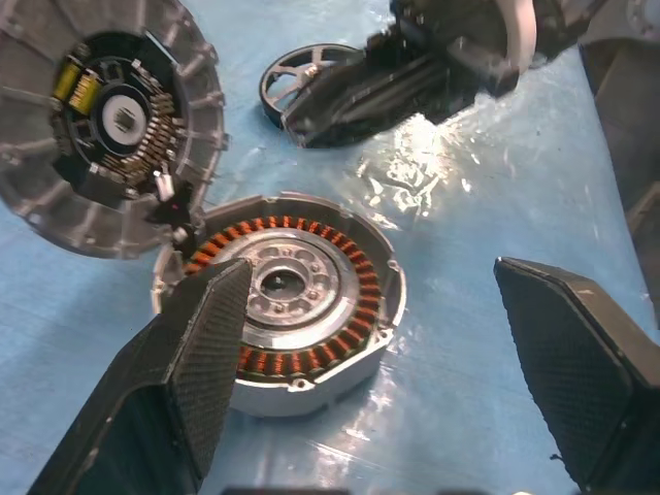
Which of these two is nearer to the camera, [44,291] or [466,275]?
[44,291]

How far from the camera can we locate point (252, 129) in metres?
0.273

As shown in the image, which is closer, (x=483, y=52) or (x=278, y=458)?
(x=278, y=458)

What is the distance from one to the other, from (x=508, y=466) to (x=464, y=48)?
16.6 cm

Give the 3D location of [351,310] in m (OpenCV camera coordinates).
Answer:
(0.007, 0.023, 0.149)

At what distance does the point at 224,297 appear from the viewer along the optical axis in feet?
0.282

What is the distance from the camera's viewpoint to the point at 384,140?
0.916ft

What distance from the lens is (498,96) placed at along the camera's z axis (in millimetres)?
164

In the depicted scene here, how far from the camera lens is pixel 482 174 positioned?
26.4 cm

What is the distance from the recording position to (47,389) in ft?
0.478

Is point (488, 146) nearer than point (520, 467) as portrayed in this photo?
No

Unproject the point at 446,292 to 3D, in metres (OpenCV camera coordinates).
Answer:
(0.055, 0.021, 0.196)

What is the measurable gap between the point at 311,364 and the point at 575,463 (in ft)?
0.263

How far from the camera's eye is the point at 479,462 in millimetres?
145

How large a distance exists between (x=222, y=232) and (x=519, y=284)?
0.122 meters

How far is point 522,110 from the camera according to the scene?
330 millimetres

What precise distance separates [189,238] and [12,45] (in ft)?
0.267

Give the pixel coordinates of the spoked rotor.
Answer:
(299, 73)
